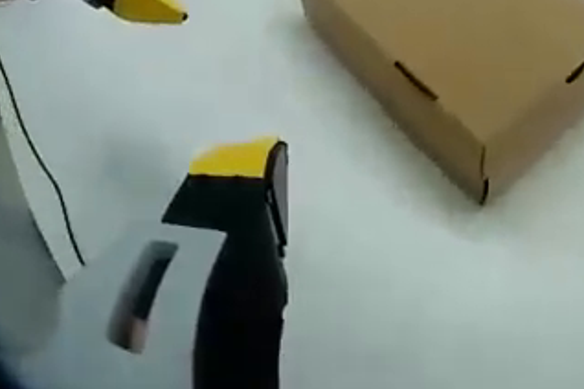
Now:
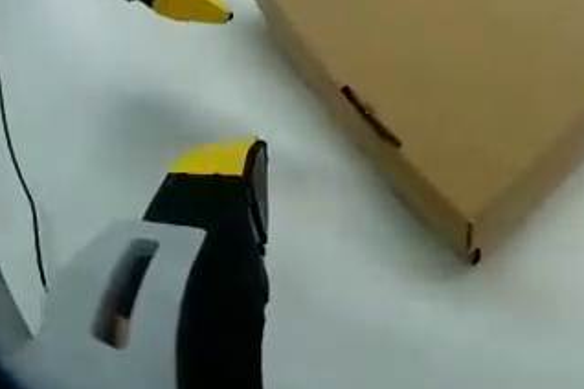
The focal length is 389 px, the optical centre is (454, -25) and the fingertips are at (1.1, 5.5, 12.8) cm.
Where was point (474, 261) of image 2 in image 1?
[482, 197]
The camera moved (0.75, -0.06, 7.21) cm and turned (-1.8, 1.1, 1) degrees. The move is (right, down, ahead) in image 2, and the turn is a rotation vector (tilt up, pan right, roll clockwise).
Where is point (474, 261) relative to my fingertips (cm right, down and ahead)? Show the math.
In image 1: (482, 197)
Lens distortion: too large to triangulate
Estimated depth ~ 15.6 cm
Right of the camera ~ 1.0 cm
Down from the camera ~ 14.4 cm
From the fingertips = (right, down, depth) - fingertips = (1.0, 14.4, 15.6) - (1.1, 5.5, 12.8) = (-0.1, 8.9, 2.8) cm
Would the fingertips close on that exact spot? no
